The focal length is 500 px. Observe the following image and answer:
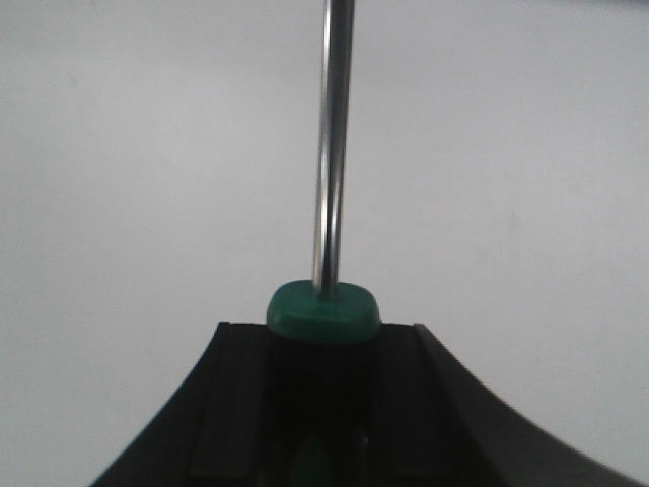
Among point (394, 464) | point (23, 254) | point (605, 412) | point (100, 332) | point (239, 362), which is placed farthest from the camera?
point (23, 254)

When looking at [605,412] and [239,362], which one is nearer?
[239,362]

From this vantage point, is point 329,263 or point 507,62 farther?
point 507,62

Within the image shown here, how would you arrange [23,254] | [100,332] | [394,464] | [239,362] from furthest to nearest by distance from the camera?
[23,254]
[100,332]
[239,362]
[394,464]

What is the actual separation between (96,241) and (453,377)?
12.23 inches

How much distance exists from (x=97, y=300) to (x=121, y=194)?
75 millimetres

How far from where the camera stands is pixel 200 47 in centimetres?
38.3

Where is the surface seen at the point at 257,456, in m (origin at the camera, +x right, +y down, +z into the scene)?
(-0.009, 0.032, 0.070)

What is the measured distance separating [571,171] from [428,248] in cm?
10.5

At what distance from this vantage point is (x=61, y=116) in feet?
1.234

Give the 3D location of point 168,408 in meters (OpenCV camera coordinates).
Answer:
(-0.024, 0.029, 0.080)

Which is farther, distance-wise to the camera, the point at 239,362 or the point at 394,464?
the point at 239,362

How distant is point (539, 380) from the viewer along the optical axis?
291mm

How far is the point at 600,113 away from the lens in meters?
0.337

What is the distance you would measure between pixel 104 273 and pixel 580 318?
0.982ft

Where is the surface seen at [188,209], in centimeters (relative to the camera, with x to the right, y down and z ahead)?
(-9.2, -1.1, 34.4)

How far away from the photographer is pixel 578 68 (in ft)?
1.142

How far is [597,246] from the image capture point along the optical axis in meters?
0.312

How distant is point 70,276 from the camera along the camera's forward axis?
1.102 ft

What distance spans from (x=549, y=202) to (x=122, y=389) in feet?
0.955

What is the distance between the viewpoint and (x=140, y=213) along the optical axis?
1.135 feet

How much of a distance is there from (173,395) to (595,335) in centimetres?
28.2

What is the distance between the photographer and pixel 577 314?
0.300 metres
